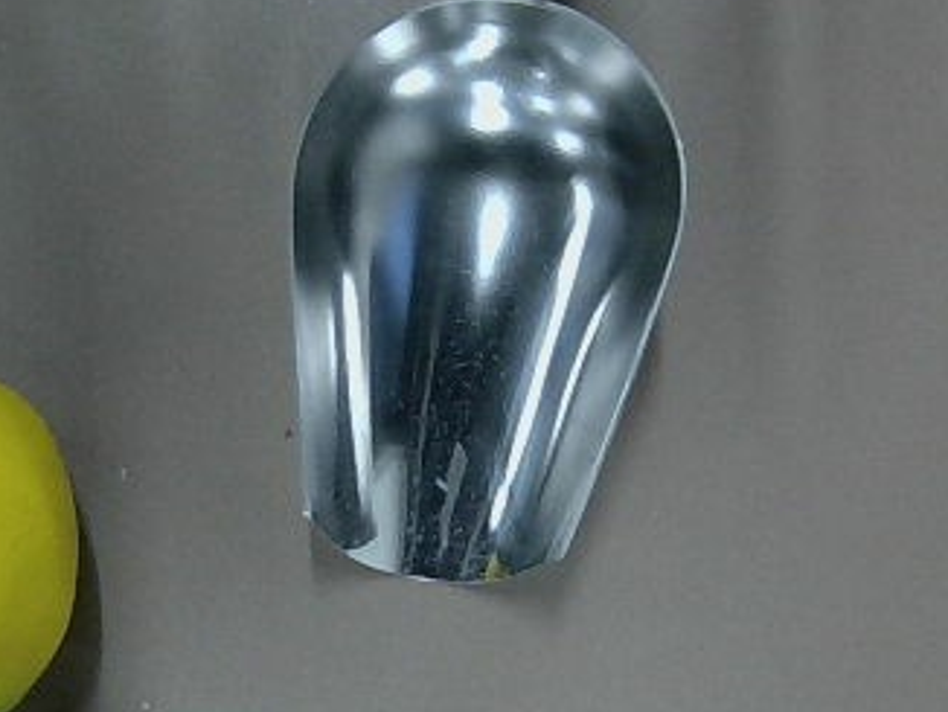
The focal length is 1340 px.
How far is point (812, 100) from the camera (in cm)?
37.5
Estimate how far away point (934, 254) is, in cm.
37.7
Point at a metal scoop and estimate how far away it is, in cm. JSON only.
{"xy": [489, 193], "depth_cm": 33.7}
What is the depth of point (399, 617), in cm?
37.3
